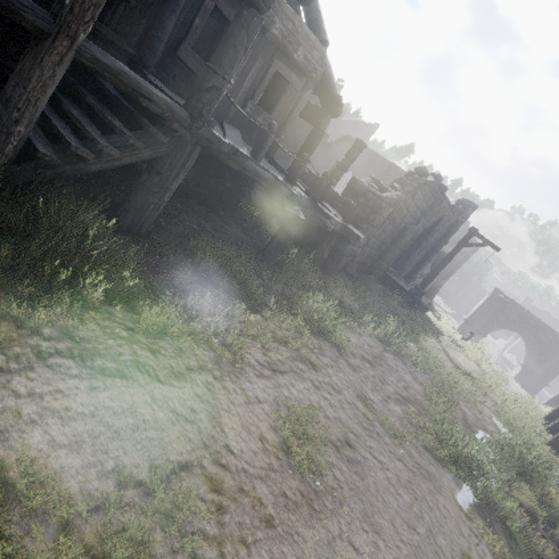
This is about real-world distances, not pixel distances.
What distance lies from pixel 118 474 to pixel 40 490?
557 mm

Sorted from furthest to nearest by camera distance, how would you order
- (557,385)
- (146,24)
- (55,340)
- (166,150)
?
(557,385), (146,24), (166,150), (55,340)

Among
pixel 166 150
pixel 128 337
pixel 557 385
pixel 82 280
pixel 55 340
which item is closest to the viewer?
pixel 55 340

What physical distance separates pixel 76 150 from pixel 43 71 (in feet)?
3.41

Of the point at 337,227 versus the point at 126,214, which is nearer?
the point at 126,214

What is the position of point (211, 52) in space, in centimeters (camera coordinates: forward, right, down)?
(863, -145, -484)

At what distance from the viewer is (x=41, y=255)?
433 centimetres

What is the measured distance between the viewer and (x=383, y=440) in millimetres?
6492

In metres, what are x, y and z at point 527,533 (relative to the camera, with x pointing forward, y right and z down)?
(7.60, 4.03, 4.12)

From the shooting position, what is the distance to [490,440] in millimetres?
9827

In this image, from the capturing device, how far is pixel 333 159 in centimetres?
4621

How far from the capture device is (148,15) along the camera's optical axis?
6975 mm

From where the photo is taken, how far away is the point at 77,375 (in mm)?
3438

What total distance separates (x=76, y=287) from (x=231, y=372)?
2.05m

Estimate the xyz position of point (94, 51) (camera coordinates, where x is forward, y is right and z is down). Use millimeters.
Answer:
(4695, -2184, -2703)

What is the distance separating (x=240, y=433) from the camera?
4364 mm

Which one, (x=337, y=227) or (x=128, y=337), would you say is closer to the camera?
(x=128, y=337)

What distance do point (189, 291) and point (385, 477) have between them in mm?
3629

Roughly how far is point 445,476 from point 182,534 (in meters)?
5.14

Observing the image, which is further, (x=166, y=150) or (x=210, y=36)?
(x=210, y=36)

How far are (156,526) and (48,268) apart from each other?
2671 millimetres

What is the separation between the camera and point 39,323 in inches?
142

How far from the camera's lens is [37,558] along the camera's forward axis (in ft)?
7.55
